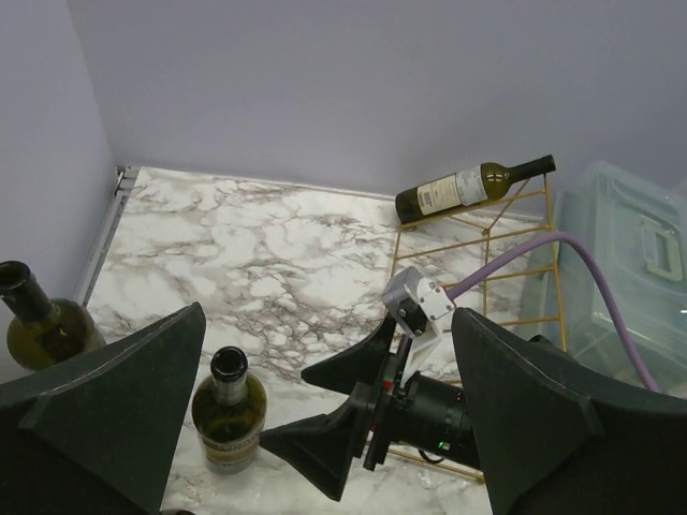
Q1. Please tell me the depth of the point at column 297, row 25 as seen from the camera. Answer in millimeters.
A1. About 630 mm.

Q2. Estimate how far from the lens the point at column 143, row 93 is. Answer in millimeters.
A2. About 705 mm.

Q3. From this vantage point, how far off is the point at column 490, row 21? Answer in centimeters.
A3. About 63.7 cm.

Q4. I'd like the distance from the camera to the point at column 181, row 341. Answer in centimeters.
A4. About 12.8 cm.

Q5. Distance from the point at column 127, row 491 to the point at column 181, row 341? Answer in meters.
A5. About 0.043 m.

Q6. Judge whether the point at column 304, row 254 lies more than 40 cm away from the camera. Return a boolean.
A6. True

